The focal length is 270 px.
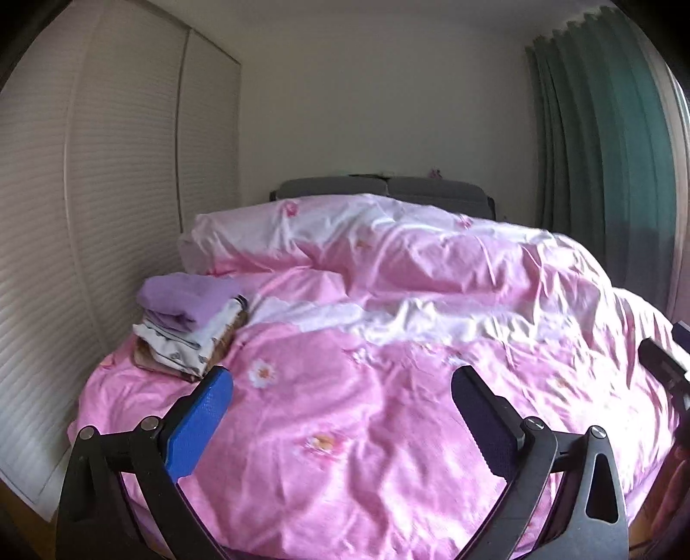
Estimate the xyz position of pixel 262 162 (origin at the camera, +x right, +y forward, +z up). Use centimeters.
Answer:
(-78.6, 232.5, 127.8)

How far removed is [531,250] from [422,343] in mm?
442

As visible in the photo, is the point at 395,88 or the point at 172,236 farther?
the point at 395,88

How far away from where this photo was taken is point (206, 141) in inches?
64.22

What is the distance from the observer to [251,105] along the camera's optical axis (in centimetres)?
210.3

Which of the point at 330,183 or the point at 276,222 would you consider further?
the point at 330,183

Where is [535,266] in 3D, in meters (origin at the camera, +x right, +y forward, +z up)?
(0.500, 0.547, 0.063)

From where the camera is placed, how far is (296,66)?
75.44 inches

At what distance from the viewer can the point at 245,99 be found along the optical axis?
2.07m

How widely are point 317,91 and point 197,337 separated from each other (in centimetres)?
255.8

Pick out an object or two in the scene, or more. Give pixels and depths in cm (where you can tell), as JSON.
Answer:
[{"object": "green curtain", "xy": [603, 150]}, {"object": "grey headboard", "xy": [379, 189]}, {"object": "purple garment", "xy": [185, 297], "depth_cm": 42.1}, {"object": "rumpled pink flowered duvet", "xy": [388, 344], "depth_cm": 49.5}]

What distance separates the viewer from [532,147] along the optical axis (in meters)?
1.82

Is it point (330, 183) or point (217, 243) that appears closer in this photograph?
point (217, 243)

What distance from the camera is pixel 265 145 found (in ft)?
7.41

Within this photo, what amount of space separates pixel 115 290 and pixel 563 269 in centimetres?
172.9

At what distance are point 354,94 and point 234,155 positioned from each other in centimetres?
127.3

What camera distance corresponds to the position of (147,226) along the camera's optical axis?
3.784 ft

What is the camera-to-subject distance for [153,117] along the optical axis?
40.01 inches
